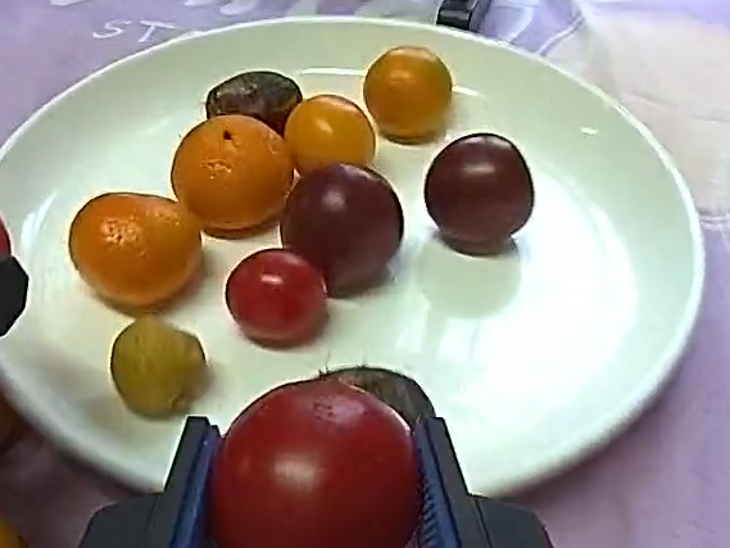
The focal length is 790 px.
Input: From this photo, how wide is the smaller red tomato near x=273, y=290? Round it.
Output: Approx. 3 cm.
Input: Estimate the true distance between the white plate near x=538, y=349 and the smaller red tomato near x=273, y=290. Round it.
Output: Approx. 9 cm.
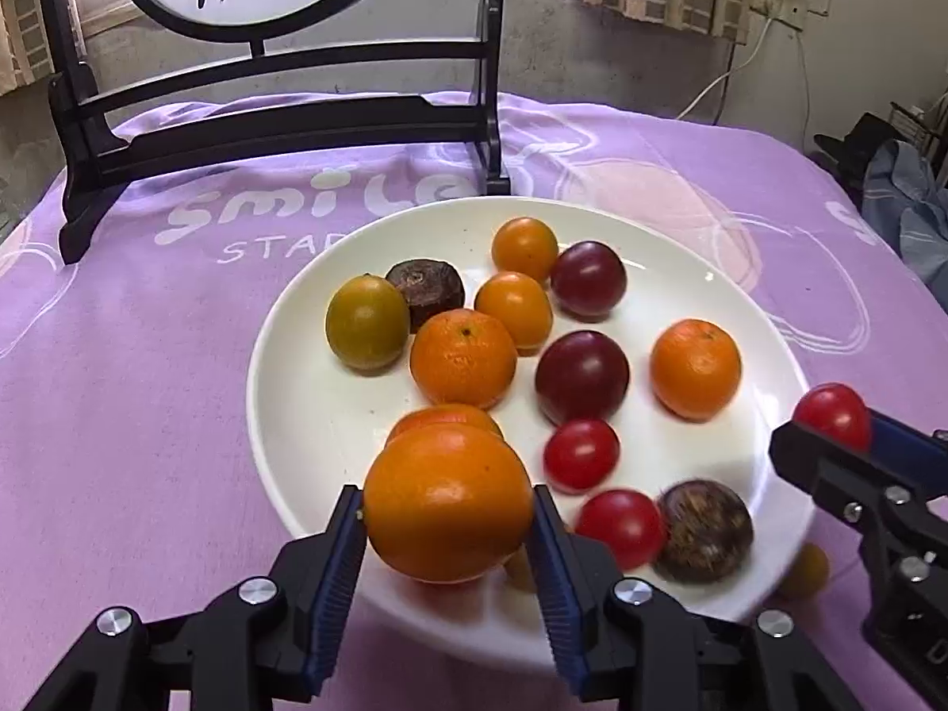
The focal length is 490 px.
Input: From this photo, how wide is the orange near x=448, y=503? Round it.
Output: Approx. 4 cm.
Input: Estimate the true distance between the dark brown fruit near x=712, y=532 and the orange near x=448, y=503. Round it.
Output: Approx. 11 cm.
